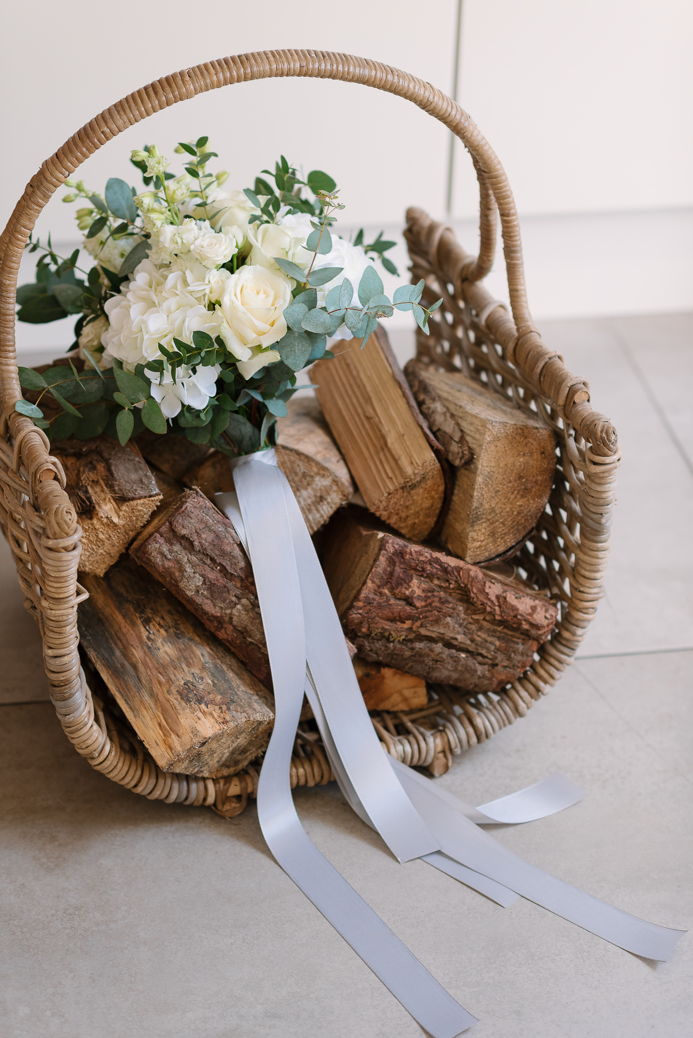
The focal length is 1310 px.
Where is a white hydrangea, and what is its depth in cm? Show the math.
Position in the image: (153, 315)
Edges: (102, 340), (194, 296)
Size in the image = √((194 - 102)² + (340 - 296)²) = 102 px
Real size ≈ 8.0 cm
Distance = focal length × real size / size in the image = 1310 × 8.0 / 102 = 102.7 cm
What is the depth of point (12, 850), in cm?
107.5
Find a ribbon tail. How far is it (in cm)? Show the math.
Position in the image: (530, 875)
Edges: (391, 759), (667, 958)
Size in the image = √((667 - 391)² + (958 - 759)²) = 340 px
Real size ≈ 27.4 cm
Distance = focal length × real size / size in the image = 1310 × 27.4 / 340 = 105.6 cm
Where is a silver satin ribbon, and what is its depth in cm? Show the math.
Position in the image: (379, 774)
Edges: (217, 496), (470, 1023)
Size in the image = √((470 - 217)² + (1023 - 496)²) = 585 px
Real size ≈ 47.9 cm
Distance = focal length × real size / size in the image = 1310 × 47.9 / 585 = 107.3 cm
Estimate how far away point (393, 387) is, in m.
1.171
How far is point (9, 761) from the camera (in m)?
1.154
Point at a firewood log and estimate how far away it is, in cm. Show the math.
Position in the image: (429, 608)
Edges: (324, 556), (531, 656)
Size in the image = √((531 - 324)² + (656 - 556)²) = 230 px
Real size ≈ 19.3 cm
Distance = focal length × real size / size in the image = 1310 × 19.3 / 230 = 109.9 cm
